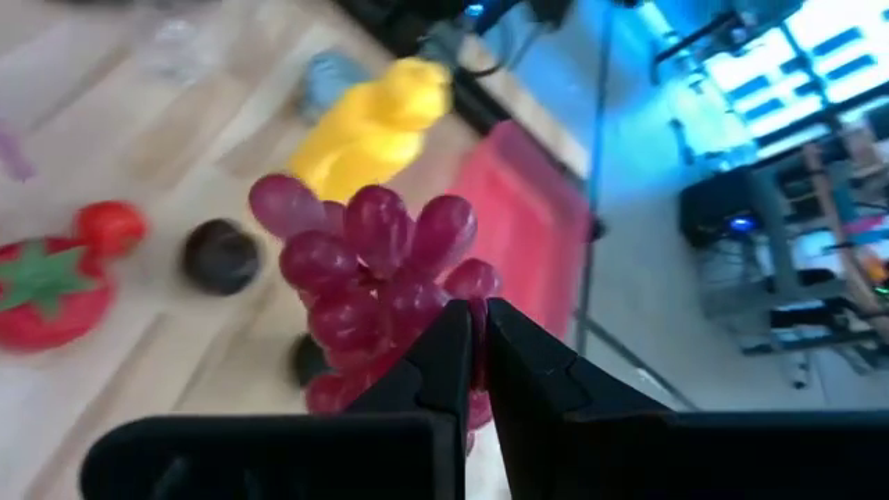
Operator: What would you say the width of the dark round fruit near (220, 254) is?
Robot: The breadth of the dark round fruit near (220, 254) is about 5.2 centimeters.
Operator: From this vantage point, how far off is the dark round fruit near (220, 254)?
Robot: From where the picture was taken, the dark round fruit near (220, 254) is about 31.7 centimeters away.
